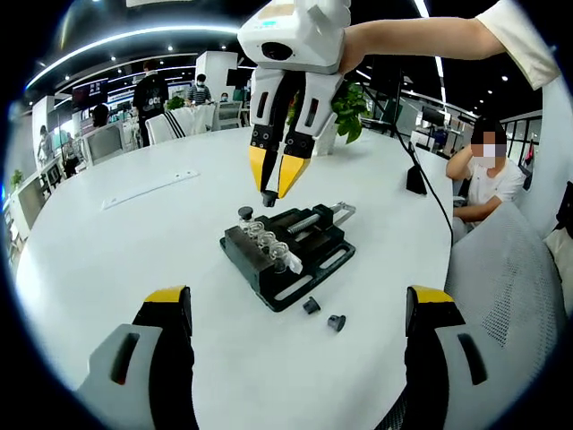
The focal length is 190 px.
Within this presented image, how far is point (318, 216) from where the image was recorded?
0.273 m

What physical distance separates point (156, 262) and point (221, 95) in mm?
4675

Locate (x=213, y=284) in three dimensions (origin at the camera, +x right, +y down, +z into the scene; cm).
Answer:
(-9.8, 9.2, 20.0)

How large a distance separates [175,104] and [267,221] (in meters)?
3.176

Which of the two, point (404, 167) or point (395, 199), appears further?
point (404, 167)

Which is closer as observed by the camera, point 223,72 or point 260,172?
point 260,172

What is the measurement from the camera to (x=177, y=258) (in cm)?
22.3

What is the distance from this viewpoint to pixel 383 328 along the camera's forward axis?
6.38 inches

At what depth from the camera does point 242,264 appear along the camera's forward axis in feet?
0.673

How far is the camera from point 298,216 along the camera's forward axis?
0.959 ft

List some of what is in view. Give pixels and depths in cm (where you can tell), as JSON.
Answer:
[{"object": "dark rubber stopper", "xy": [267, 200], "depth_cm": 19.3}, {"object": "seated person", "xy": [483, 171]}]

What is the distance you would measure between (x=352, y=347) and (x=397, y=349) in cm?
5.3

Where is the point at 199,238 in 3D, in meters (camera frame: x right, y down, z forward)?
(-0.147, 0.047, 0.262)

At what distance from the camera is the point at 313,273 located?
0.226 meters

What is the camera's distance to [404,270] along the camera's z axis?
237 mm

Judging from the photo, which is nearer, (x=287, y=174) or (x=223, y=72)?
(x=287, y=174)

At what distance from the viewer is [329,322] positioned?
166mm

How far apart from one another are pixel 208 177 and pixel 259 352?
426 millimetres
